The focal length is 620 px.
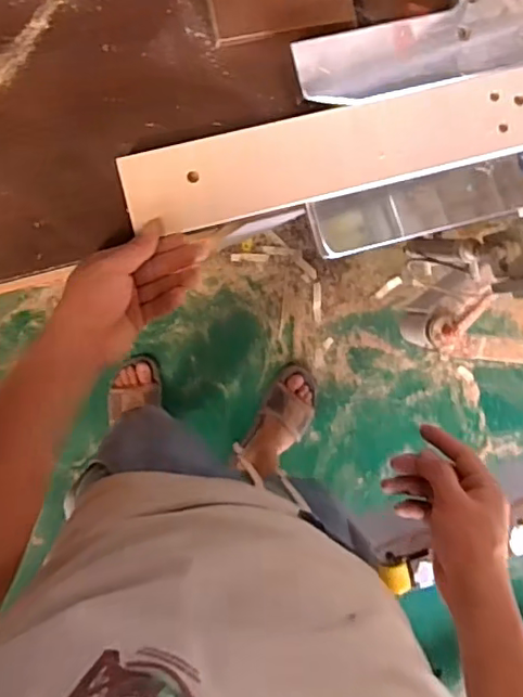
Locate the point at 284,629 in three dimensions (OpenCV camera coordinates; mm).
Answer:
(11, 147, 370)

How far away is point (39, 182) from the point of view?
55.1 centimetres

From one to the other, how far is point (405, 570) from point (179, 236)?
0.379 m

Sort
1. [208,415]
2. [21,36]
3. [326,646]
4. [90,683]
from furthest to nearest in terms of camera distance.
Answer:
[208,415] → [21,36] → [326,646] → [90,683]

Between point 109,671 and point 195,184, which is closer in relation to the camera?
point 109,671

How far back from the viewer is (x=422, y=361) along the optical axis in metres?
1.542

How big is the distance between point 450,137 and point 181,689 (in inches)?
19.72

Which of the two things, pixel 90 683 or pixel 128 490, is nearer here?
pixel 90 683

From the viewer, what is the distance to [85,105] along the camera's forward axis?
0.546 m

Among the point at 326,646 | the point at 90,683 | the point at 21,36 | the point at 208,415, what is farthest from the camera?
the point at 208,415

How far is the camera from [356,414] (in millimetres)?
1524

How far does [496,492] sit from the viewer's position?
1.919 feet

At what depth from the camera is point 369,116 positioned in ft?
1.863

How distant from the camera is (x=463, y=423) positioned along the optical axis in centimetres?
158.2

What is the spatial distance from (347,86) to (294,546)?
0.392 m

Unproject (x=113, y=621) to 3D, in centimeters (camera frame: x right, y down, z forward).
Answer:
(-7.7, 13.5, 34.0)

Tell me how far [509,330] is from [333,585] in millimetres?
1331

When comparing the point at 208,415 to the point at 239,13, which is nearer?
the point at 239,13

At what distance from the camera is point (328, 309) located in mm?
1486

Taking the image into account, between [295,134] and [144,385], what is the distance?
3.042 feet

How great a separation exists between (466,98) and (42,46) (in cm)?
41.1

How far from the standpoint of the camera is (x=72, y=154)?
0.552 m

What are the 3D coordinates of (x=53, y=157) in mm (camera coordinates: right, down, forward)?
(-197, -182, 549)
